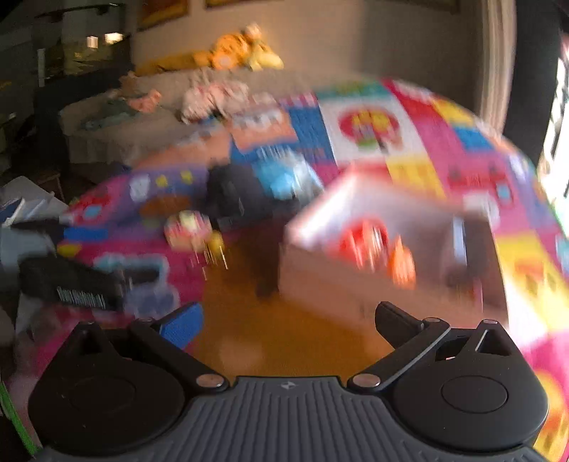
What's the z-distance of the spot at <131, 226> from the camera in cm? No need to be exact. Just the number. 32
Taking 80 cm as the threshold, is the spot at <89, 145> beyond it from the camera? Yes
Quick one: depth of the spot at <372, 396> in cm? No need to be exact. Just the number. 5
